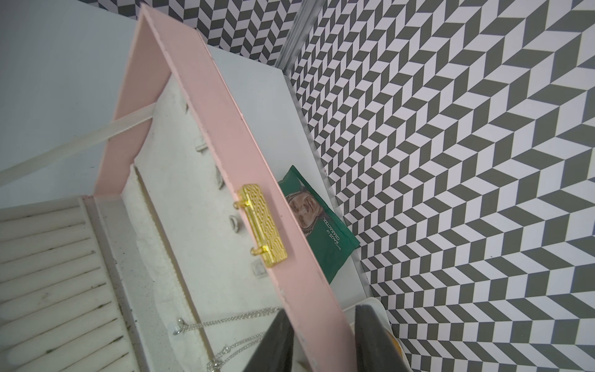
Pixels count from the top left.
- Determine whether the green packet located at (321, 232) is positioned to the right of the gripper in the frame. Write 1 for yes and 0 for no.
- 1
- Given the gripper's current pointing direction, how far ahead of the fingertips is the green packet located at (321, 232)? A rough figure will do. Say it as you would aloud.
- Twenty-eight centimetres
